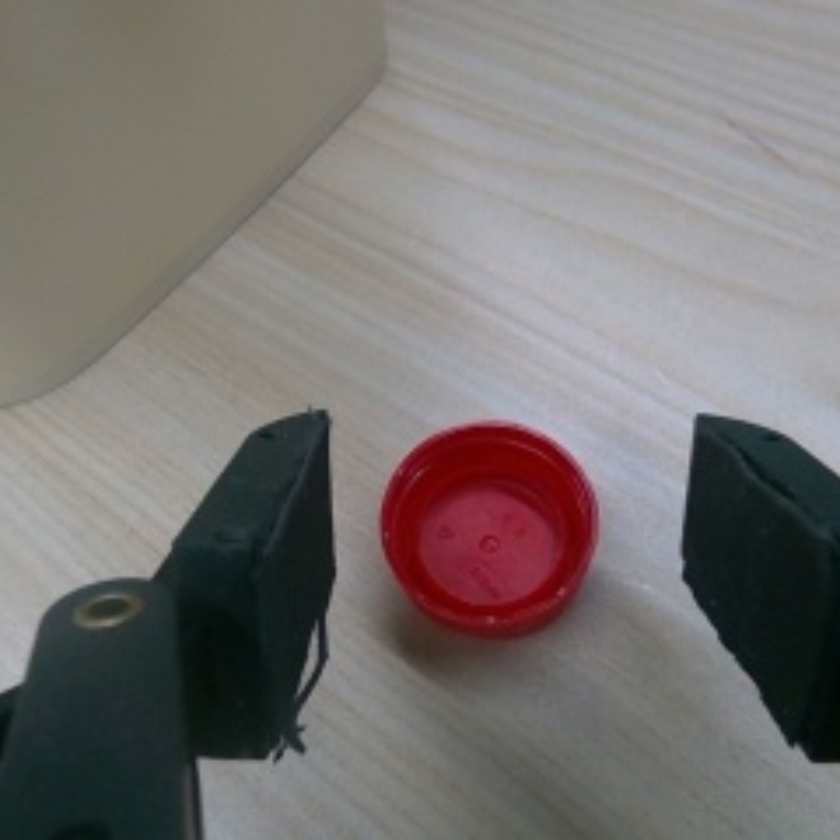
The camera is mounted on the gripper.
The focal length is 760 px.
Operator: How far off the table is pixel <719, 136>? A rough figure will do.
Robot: About 0 cm
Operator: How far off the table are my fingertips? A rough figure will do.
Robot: About 2 cm
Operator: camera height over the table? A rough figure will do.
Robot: About 12 cm
